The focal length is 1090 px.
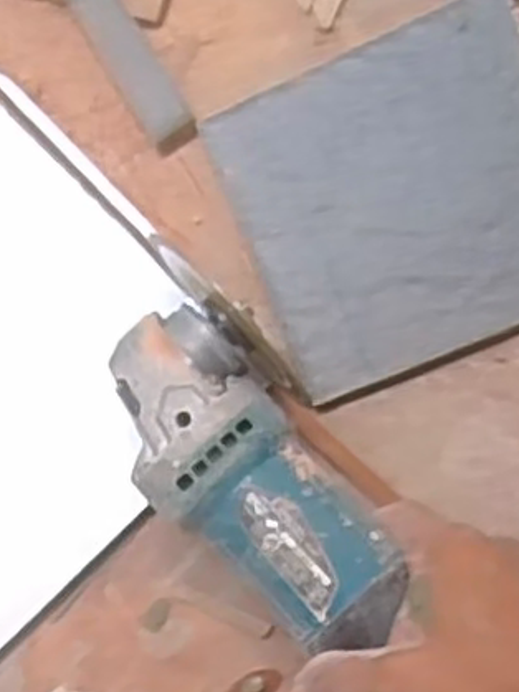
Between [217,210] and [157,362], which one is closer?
[157,362]

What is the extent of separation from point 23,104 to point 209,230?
0.110 meters

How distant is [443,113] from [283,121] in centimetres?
7.3

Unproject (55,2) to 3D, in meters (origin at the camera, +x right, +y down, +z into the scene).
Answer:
(-0.100, -0.167, 0.548)

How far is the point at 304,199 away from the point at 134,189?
8.5 centimetres

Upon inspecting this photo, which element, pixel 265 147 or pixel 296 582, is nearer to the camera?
pixel 296 582

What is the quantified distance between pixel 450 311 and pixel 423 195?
0.055 metres

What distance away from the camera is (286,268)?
1.720 ft

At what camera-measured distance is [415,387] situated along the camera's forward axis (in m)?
0.520

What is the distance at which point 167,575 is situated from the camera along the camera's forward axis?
1.695ft

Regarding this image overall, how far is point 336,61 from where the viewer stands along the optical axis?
1.739 ft

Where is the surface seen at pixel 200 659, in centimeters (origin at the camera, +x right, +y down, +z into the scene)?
(-2.8, 15.0, 51.2)

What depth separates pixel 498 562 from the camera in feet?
1.325

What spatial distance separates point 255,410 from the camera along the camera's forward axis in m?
0.438

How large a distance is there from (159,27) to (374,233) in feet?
0.480

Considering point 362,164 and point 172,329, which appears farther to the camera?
point 362,164

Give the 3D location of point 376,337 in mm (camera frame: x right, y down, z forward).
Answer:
(53, -3, 508)

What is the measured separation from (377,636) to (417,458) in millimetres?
119

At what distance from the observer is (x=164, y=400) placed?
438mm

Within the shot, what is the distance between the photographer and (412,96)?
20.60 inches

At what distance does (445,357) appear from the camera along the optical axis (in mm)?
510
